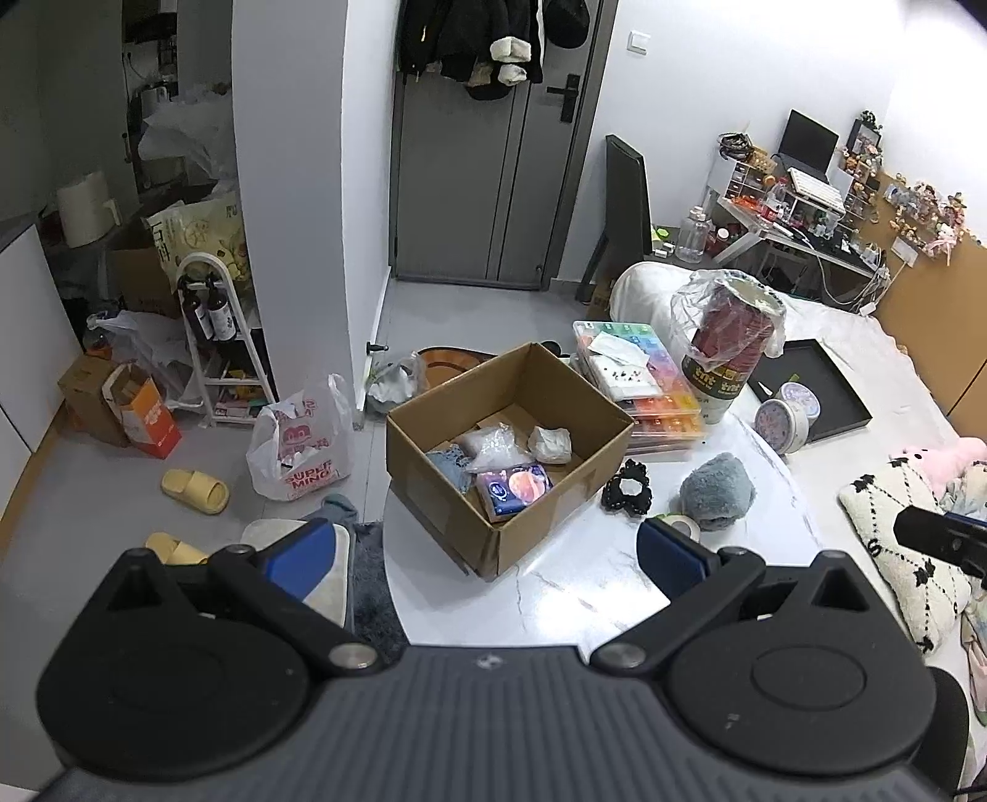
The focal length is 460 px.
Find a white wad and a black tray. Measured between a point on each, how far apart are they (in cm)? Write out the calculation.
White wad: pixel (551, 445), depth ≈ 49.9 cm
Black tray: pixel (835, 388), depth ≈ 113.6 cm
Gap in the image plane ≈ 102.9 cm
Depth gap = 113.6 - 49.9 = 63.7 cm
Straight-line distance = √(gap in the image plane² + depth gap²) = √(102.9² + 63.7²) = 121.0 cm
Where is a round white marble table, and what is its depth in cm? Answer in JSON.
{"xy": [586, 587], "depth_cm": 42.5}
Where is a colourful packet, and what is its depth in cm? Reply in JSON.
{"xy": [516, 488], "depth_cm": 45.4}
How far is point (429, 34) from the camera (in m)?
1.132
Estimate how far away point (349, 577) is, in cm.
106.6
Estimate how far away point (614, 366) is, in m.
0.565
